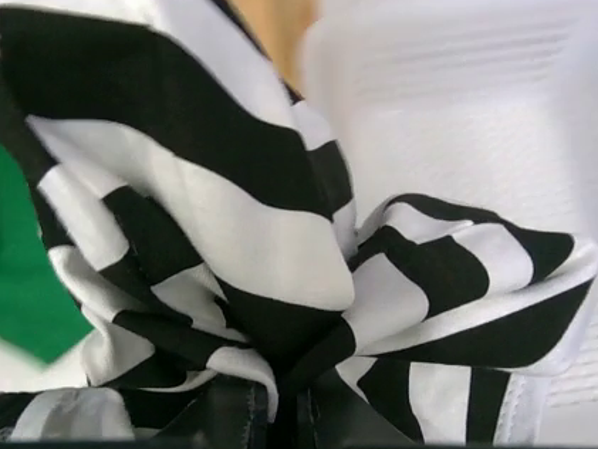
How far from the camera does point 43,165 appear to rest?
8.9cm

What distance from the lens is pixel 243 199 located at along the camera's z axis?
0.311 ft

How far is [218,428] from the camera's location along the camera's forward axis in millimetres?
82

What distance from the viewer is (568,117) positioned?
488mm

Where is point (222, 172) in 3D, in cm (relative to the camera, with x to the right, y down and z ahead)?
(-1.3, -0.8, 9.3)

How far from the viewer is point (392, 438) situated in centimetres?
7.8

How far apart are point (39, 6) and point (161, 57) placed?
0.060 feet

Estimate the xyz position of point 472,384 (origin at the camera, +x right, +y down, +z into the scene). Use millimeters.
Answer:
(44, 41, 139)

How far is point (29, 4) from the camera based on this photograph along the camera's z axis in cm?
8.2

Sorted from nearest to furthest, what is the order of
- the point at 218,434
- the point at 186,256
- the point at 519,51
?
the point at 218,434, the point at 186,256, the point at 519,51

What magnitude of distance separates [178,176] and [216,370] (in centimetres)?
3.6

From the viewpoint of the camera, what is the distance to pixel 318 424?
0.280ft

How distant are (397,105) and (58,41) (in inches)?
16.52

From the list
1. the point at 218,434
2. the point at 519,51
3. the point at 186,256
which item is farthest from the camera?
the point at 519,51

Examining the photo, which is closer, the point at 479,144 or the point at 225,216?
the point at 225,216

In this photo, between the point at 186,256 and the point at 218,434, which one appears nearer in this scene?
the point at 218,434

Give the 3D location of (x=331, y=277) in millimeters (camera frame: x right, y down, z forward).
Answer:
(6, 10, 104)

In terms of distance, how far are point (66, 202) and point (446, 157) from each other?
16.77 inches

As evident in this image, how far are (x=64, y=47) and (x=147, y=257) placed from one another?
0.119 feet

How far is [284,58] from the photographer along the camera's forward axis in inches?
19.94

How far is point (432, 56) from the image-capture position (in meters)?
0.446

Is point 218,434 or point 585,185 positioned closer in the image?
point 218,434
